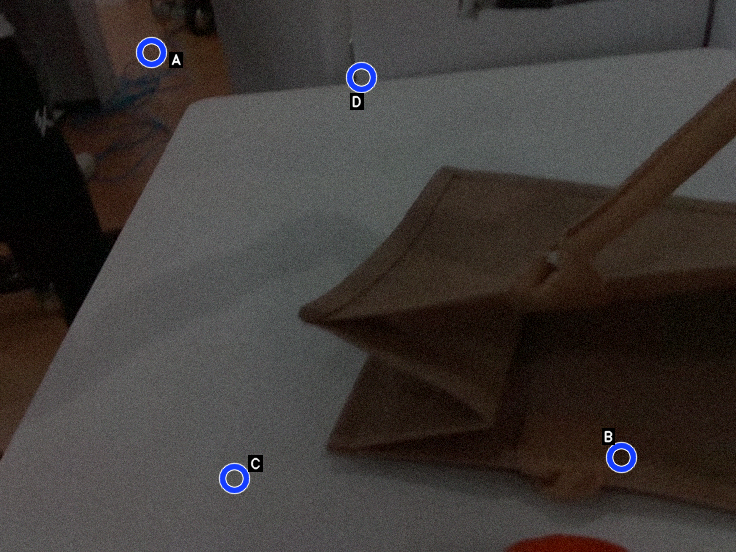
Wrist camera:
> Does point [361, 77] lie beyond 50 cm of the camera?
yes
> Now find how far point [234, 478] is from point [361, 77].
56.4 cm
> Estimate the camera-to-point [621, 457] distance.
29.6 cm
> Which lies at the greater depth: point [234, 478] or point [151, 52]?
point [151, 52]
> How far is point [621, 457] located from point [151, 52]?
341.9 cm
